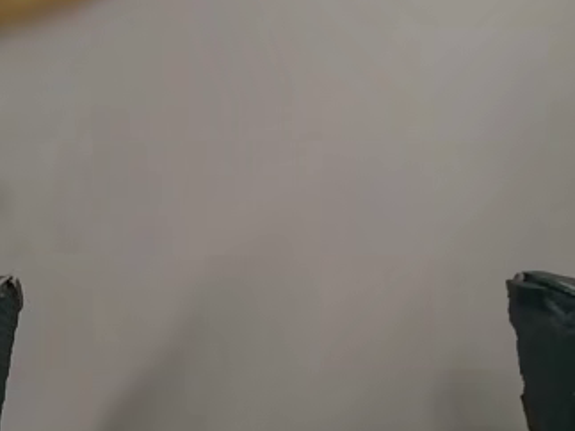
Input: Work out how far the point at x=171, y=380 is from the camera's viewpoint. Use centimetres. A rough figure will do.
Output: 15
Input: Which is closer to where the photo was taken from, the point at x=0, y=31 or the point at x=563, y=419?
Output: point at x=563, y=419
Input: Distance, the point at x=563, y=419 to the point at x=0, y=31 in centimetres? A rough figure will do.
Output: 29
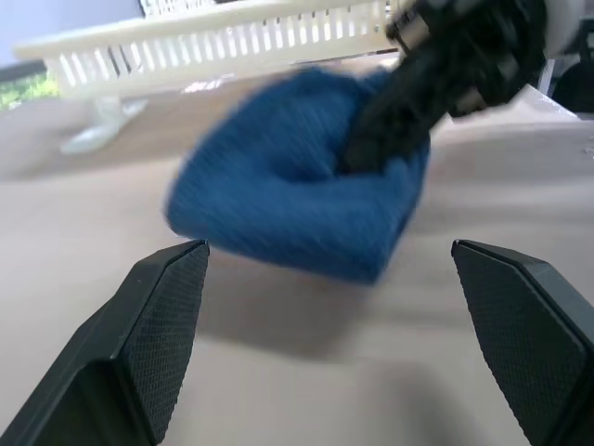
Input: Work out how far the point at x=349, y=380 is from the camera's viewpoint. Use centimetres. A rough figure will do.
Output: 11
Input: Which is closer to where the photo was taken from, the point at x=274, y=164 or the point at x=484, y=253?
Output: point at x=484, y=253
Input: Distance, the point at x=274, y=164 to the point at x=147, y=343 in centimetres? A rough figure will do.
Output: 8
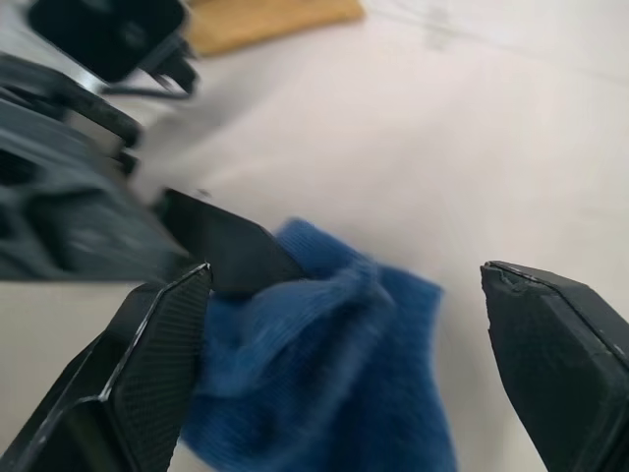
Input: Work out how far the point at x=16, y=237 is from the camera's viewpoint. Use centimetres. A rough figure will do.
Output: 8
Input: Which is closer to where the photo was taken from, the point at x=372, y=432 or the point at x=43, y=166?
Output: point at x=43, y=166
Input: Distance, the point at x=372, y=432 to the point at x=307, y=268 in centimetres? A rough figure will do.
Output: 6
